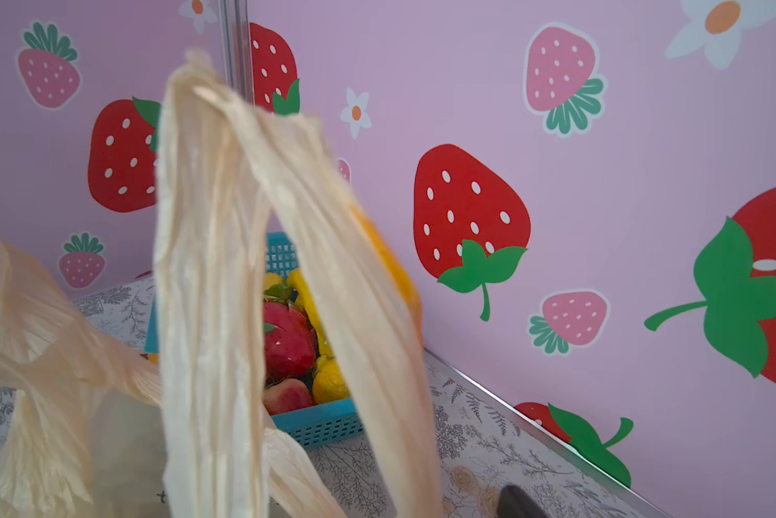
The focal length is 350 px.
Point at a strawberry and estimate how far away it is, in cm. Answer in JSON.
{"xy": [472, 217], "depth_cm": 46.0}
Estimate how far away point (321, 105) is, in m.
0.57
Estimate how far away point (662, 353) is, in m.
0.36
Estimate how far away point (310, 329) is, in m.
0.47
